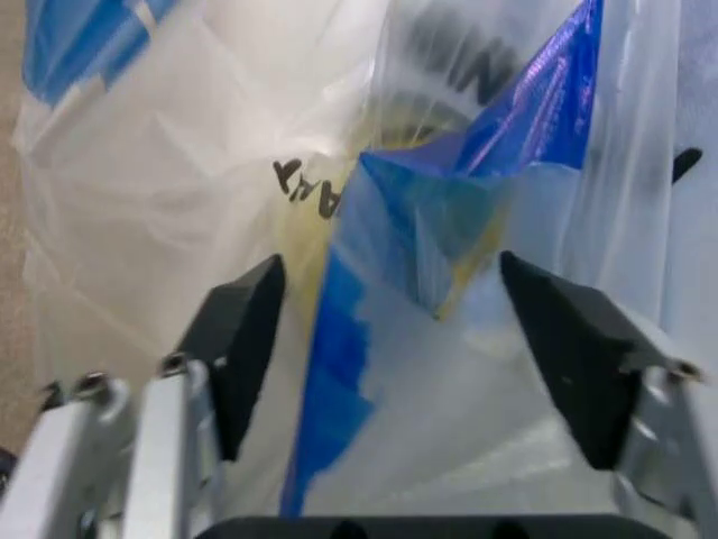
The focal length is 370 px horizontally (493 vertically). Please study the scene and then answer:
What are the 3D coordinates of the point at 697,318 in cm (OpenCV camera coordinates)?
(10.7, 1.1, 11.3)

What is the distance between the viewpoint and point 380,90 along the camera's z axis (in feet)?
0.676

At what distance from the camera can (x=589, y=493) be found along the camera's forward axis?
0.145 m

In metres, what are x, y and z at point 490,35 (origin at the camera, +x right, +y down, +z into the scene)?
(0.060, -0.080, 0.162)

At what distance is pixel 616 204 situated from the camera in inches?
5.05

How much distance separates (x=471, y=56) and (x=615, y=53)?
58mm

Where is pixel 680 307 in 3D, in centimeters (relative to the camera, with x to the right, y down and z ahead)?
(10.4, 0.8, 11.6)

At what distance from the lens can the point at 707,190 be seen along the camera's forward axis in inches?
4.34

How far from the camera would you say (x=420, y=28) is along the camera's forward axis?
18.7 centimetres

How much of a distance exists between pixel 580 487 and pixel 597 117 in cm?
10.9

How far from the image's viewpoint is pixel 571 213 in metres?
0.140

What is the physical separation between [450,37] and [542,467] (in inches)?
6.05

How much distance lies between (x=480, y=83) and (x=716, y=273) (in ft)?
0.331

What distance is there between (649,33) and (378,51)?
0.130 metres

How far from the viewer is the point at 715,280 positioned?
0.359 feet

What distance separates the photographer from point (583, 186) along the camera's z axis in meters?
0.136

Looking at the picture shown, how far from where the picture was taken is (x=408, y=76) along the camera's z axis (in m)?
0.191
